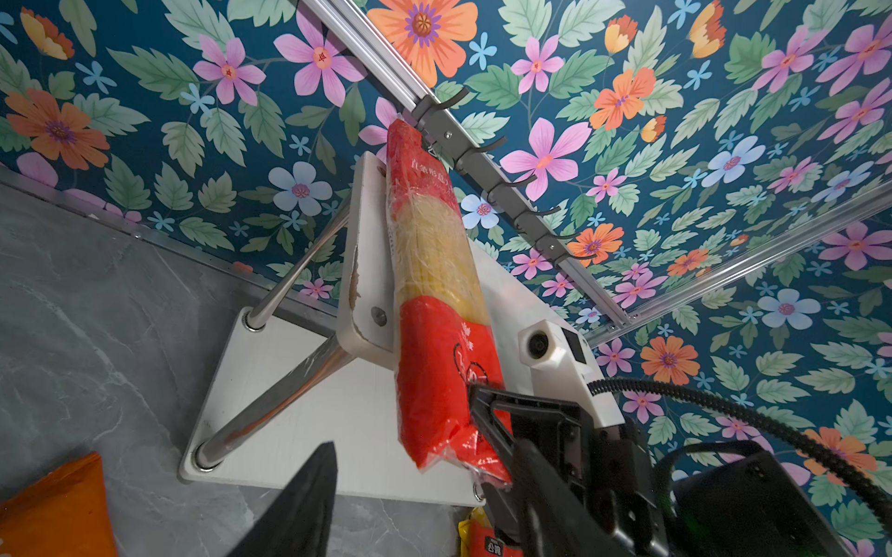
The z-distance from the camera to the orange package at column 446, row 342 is 161 mm.
